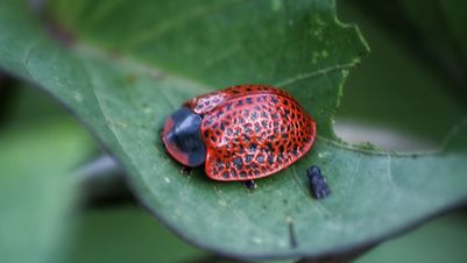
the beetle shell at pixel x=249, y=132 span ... 1 cm
